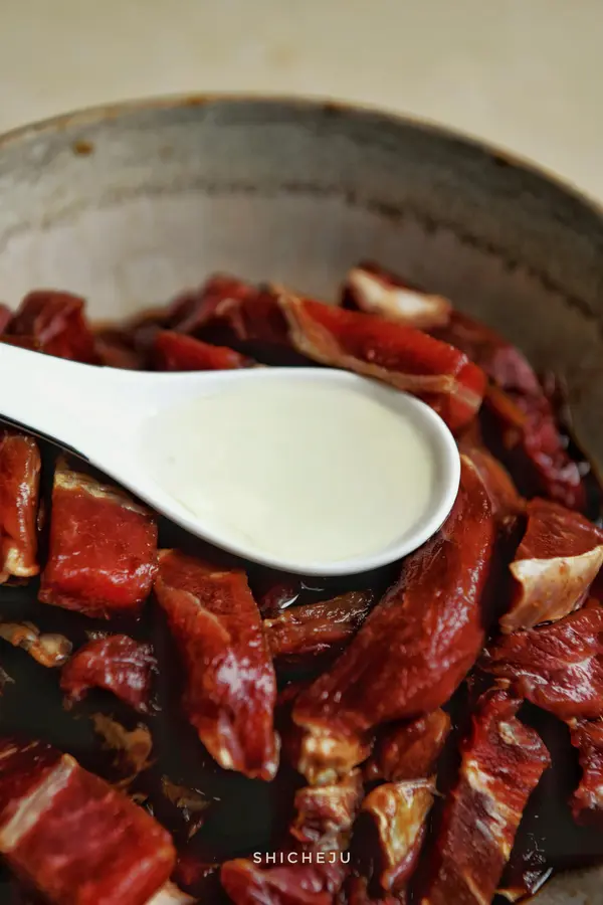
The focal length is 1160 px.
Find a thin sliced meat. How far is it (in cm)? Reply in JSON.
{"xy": [405, 643], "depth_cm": 20.6}
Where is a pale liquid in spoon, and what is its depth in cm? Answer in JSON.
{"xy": [295, 468], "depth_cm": 22.6}
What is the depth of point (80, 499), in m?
0.218
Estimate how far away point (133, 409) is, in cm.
23.6
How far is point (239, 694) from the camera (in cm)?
20.2
